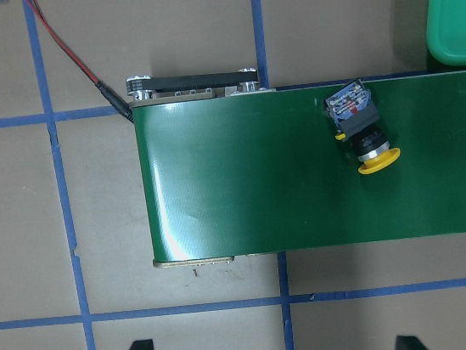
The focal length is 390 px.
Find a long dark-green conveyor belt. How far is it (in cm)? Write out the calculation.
Pixel: (249, 173)
Edge pixels: (321, 88), (338, 244)
Size in the image = √((338 − 321)² + (244 − 88)²) = 157 px
Physical size ≈ 14.6 cm
Distance from the camera = focal length × physical size ÷ size in the image = 390 × 14.6 ÷ 157 = 36.3 cm
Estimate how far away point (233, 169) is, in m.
0.367
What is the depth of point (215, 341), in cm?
47.6
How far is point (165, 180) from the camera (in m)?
0.370
